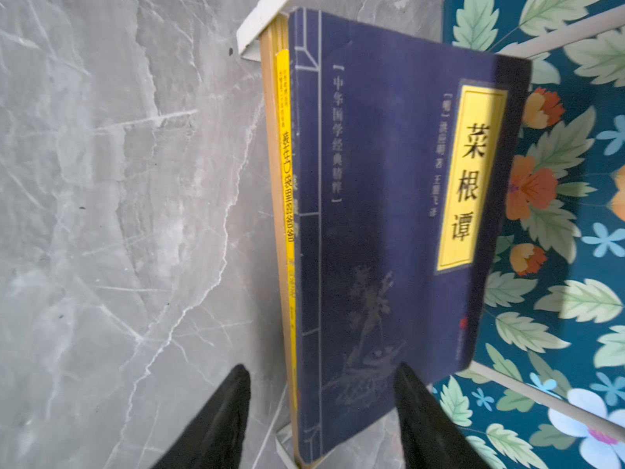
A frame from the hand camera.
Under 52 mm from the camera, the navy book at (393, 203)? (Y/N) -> N
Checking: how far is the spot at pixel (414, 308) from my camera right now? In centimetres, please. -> 15.4 cm
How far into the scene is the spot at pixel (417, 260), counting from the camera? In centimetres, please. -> 14.6 cm
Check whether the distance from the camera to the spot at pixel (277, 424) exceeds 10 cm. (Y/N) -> Y
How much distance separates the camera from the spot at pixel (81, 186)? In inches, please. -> 5.2 in
